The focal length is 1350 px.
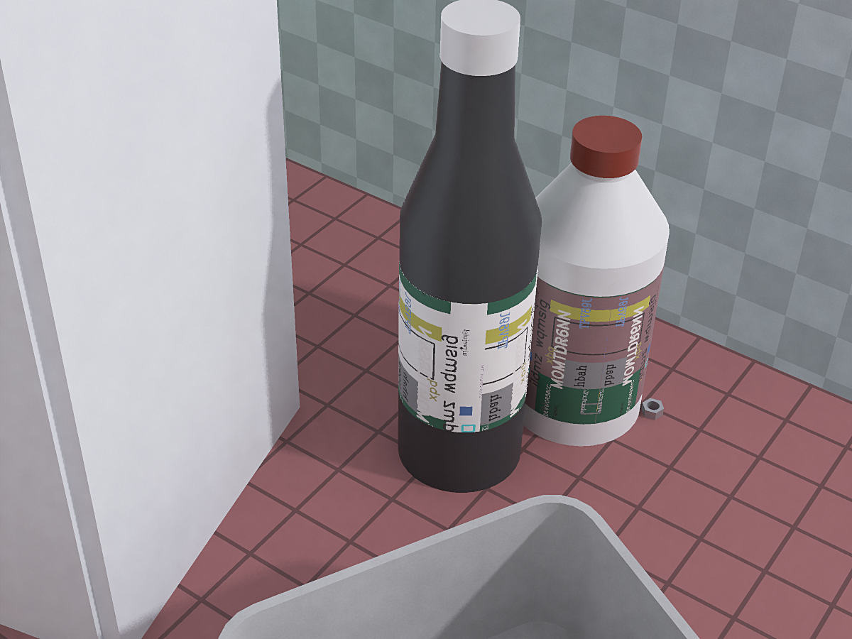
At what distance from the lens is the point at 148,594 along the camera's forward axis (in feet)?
1.849

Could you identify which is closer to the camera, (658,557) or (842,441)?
(658,557)

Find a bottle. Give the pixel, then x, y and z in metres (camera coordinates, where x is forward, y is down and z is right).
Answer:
(594, 289), at (0.597, -0.013, 0.075)

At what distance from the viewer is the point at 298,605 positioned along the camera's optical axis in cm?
49.4

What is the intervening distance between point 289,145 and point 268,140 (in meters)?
0.635

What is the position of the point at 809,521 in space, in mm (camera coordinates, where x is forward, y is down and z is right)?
(626, 94, 178)

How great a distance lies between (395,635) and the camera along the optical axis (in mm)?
535

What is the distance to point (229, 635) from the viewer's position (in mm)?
477

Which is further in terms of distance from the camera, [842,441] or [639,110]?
[639,110]

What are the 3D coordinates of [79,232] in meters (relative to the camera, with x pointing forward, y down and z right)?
(0.441, -0.028, -0.113)

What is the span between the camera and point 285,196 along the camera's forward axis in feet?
1.942

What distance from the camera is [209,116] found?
506mm

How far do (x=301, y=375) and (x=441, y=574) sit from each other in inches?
7.78

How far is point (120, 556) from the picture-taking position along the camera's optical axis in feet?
1.738

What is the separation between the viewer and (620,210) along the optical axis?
1.927 ft

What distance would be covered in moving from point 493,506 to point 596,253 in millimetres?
130

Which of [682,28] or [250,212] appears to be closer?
[250,212]

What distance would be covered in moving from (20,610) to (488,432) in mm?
215
